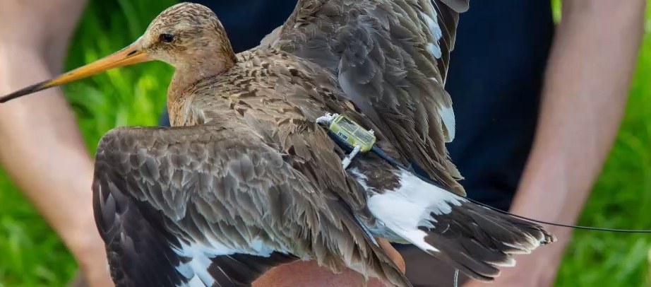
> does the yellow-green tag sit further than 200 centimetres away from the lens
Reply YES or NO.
NO
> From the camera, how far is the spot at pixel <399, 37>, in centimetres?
around 80.3 centimetres
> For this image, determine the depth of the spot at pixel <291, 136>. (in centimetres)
around 73.1 centimetres
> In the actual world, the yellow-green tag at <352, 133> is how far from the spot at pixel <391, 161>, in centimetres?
around 3.4 centimetres
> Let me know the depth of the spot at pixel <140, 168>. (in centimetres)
around 71.0 centimetres
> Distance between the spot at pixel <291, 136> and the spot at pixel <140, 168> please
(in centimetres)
around 8.6 centimetres
